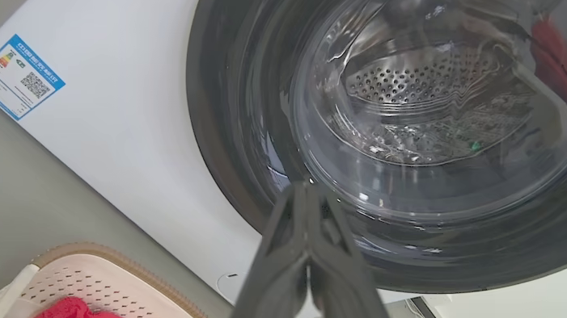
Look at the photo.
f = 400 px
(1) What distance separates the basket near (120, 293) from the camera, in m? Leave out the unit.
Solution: 0.434
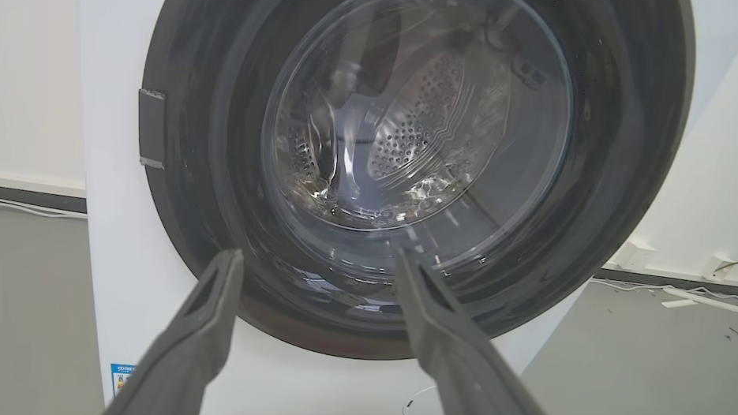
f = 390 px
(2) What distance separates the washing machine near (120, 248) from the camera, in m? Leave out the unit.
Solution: 0.351
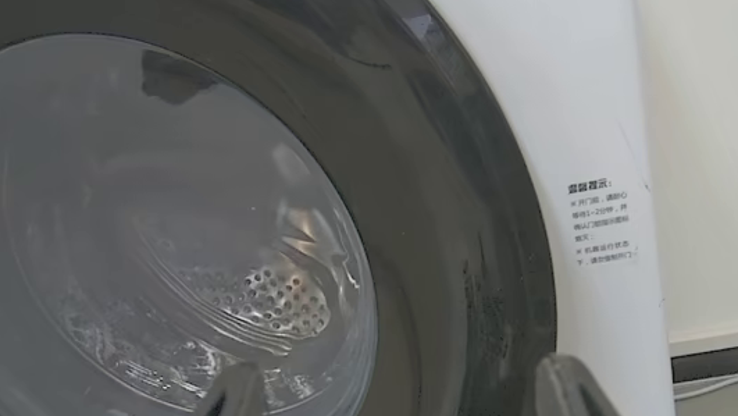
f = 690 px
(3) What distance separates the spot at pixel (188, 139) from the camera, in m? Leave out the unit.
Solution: 0.366
